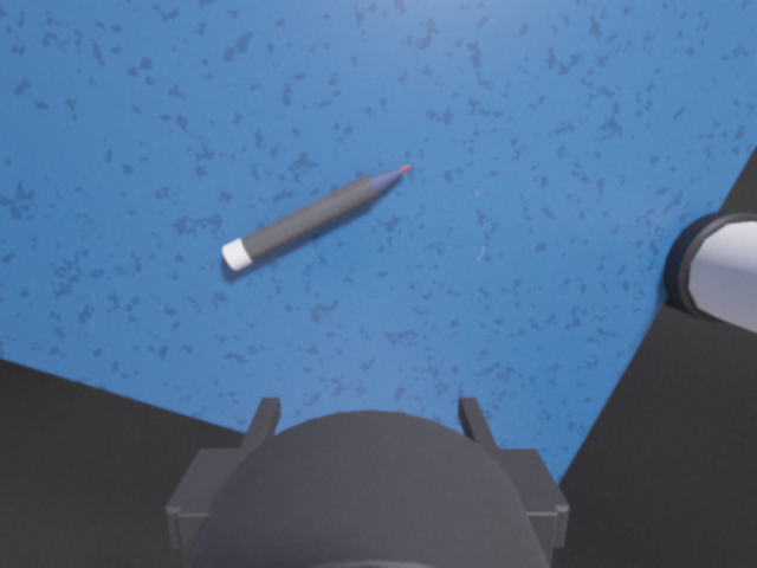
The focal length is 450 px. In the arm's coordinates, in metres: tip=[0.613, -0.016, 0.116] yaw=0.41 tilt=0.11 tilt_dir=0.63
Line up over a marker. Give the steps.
Marker: at (309, 218)
Where the gripper would land: (348, 297)
Offset right in the image: about -0.026 m
Offset up in the image: about 0.063 m
Image right, in the arm's axes = (cos(yaw), sin(yaw)) = (cos(0.41), sin(0.41)) = (0.917, 0.399)
Image up, in the arm's axes = (-sin(yaw), cos(yaw)) = (-0.399, 0.917)
Move = offset right * image right + offset up * image up = -0.026 * (0.917, 0.399) + 0.063 * (-0.399, 0.917) = (-0.049, 0.047) m
Target = tip + move = (0.613, -0.016) + (-0.049, 0.047) = (0.564, 0.031) m
Length of the move = sqrt((-0.049)^2 + 0.047^2) = 0.068 m
Lined up already (within 0.02 m)? 0.068 >= 0.02, so no
